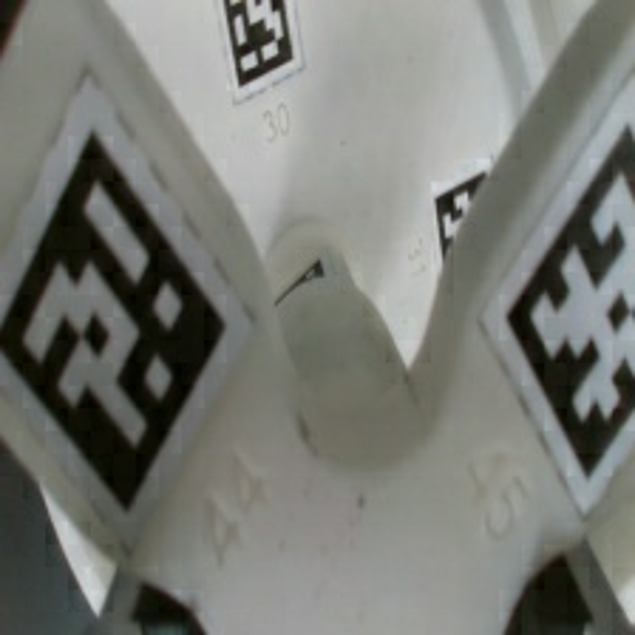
Estimate how far the spot at (486, 137) lies from the spot at (228, 177) in the physical scene.

0.096 m

Compute the norm of the vector from the spot at (211, 38) to the spot at (38, 514).

0.125 m

Judge whether the spot at (38, 514) lies more than 0.3 m away from the camera.

no

Tell me how far into the scene the spot at (486, 137) sits, measured from the camera.

0.169 m

Tell me the distance from the viewpoint to the spot at (228, 177).

0.161 m

Please determine how far apart the spot at (372, 299) and the spot at (194, 117) are.

0.075 m

